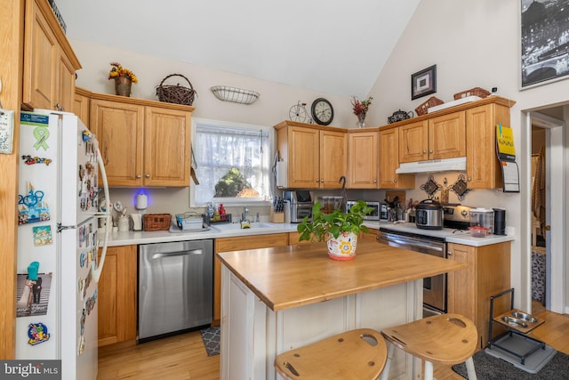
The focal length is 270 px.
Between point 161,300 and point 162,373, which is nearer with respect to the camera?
point 162,373

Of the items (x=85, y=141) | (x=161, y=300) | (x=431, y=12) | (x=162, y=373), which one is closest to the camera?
(x=85, y=141)

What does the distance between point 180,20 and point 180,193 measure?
6.00 feet

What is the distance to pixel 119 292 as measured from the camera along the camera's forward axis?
2.25m

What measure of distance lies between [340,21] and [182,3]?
183 cm

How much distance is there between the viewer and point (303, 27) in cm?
330

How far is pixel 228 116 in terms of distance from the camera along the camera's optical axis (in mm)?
3398

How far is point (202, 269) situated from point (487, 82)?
3.45m

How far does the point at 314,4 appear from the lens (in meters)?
3.12

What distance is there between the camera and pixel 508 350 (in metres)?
2.23

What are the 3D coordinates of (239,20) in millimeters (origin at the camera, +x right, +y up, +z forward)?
(-496, 1867, 3023)

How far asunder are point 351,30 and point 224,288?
11.4 feet

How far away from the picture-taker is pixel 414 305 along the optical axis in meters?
1.71

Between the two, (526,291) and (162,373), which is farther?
(526,291)

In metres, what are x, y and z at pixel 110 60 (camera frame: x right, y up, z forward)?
(-1.79, 1.33, 2.81)

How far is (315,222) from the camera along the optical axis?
5.04ft

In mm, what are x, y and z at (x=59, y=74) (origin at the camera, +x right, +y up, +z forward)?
(-1365, 700, 1657)

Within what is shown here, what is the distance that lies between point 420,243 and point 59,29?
10.6 ft

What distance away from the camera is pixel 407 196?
3695 mm

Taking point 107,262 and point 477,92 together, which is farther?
point 477,92

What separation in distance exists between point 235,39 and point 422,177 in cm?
284

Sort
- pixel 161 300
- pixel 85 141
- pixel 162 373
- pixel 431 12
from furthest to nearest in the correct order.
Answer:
pixel 431 12, pixel 161 300, pixel 162 373, pixel 85 141

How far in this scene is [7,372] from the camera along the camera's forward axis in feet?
3.70
